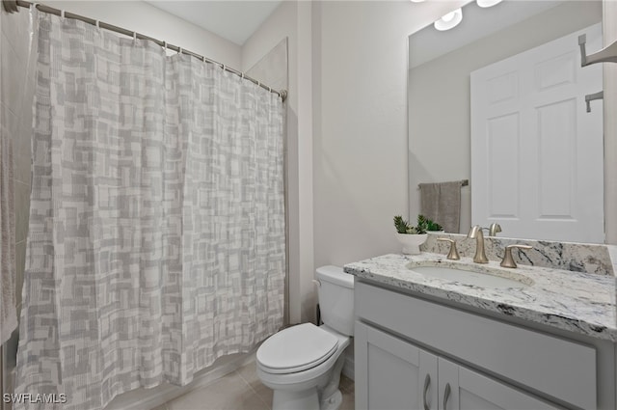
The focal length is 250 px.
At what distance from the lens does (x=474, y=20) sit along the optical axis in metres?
1.17

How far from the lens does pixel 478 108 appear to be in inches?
45.9

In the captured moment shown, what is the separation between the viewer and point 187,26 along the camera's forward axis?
224 centimetres

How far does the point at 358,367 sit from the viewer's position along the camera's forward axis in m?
1.04

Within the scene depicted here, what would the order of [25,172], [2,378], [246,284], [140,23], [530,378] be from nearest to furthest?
[530,378] → [2,378] → [25,172] → [246,284] → [140,23]

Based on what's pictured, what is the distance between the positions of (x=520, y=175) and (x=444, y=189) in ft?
0.99

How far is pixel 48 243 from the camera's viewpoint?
3.45 ft

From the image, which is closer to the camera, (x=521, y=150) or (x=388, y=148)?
(x=521, y=150)

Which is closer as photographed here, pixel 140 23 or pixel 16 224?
pixel 16 224

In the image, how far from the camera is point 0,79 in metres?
0.94

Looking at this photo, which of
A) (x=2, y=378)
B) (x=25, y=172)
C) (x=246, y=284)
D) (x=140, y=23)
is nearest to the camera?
(x=2, y=378)

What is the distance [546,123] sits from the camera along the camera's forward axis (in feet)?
3.19

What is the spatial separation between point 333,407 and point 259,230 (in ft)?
3.76

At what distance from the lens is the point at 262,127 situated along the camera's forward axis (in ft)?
5.99

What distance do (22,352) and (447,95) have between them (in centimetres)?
224

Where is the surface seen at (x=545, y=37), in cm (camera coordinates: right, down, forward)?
(95, -68, 99)

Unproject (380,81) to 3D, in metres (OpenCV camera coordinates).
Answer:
(0.44, -0.76, 1.51)

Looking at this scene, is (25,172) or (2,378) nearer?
(2,378)

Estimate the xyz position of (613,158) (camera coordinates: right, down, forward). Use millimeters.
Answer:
(1063, -161, 854)

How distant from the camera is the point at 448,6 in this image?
125 cm

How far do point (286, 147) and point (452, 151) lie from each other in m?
1.21

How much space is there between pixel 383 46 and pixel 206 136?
121 cm

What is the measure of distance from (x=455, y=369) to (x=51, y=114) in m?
1.81
